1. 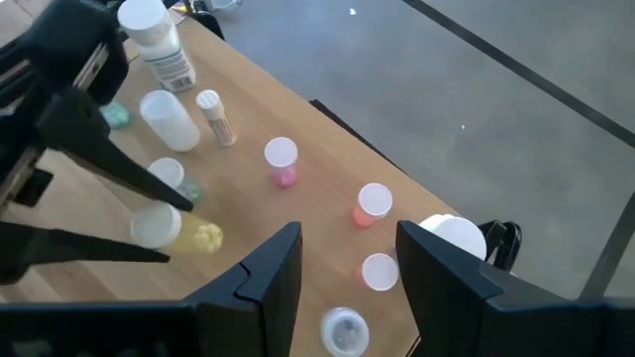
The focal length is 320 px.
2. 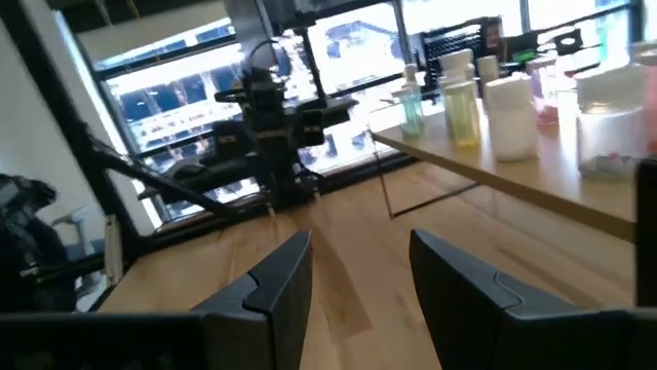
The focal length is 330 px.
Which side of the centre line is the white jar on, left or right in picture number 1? left
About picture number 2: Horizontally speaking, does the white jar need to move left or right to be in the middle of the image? left
